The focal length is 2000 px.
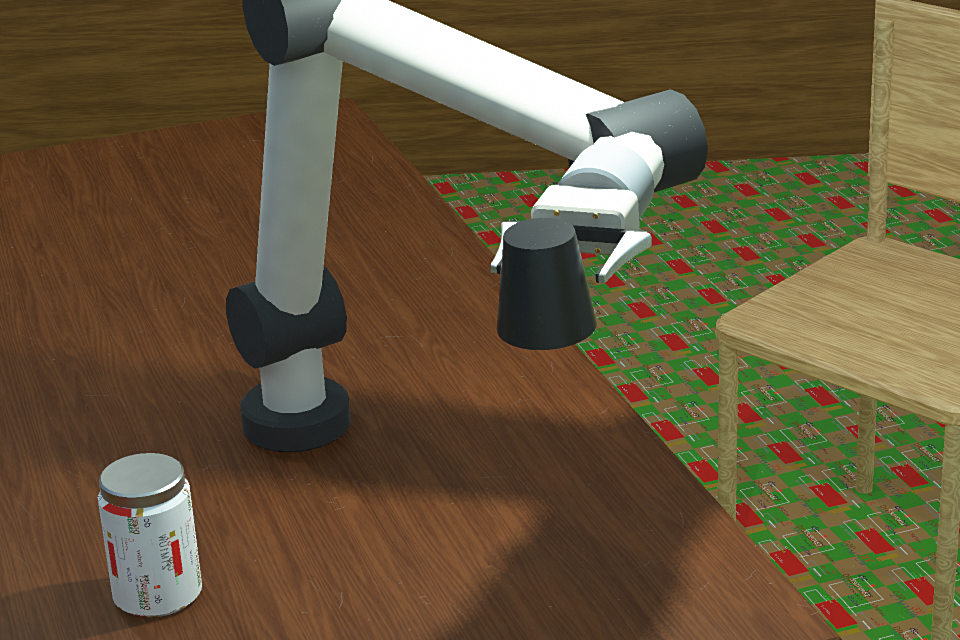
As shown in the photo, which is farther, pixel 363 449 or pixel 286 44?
pixel 363 449

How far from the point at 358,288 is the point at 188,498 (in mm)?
664

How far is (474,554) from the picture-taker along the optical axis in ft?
6.157

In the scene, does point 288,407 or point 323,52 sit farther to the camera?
point 288,407

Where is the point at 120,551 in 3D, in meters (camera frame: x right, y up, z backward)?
(-0.319, -0.205, -1.776)

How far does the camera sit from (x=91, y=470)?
6.720 feet

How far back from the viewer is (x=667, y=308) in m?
4.000

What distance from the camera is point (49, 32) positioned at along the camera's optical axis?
14.784 ft

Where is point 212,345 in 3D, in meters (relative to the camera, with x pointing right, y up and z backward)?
(-0.306, -0.029, -2.290)

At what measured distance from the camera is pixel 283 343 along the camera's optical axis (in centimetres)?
201.1

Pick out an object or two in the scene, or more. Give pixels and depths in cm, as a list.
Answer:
- cup (543,287): 155.2 cm

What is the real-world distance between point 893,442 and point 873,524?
0.273 metres

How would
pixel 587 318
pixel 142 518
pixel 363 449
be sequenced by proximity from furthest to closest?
pixel 363 449 > pixel 142 518 > pixel 587 318

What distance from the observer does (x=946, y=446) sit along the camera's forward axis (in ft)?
8.835

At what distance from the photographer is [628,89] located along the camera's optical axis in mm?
4601

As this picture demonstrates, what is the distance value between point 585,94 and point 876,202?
1.430m

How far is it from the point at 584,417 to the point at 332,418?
265mm

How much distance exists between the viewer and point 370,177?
272.3cm
